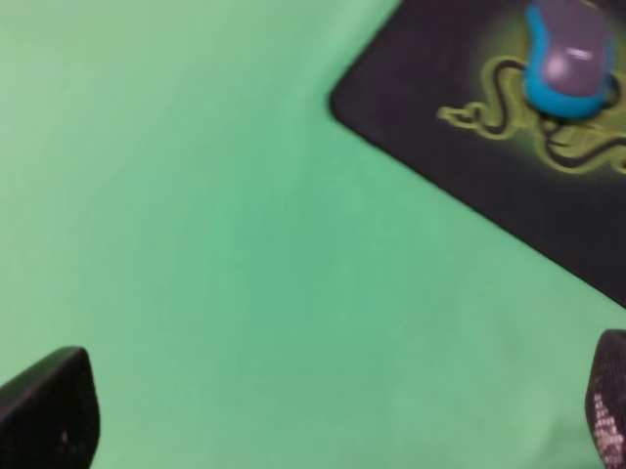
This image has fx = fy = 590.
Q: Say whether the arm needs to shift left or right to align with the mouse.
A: Right
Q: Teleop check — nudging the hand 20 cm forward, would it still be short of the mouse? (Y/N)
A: Y
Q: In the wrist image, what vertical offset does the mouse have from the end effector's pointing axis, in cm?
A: Up: 2 cm
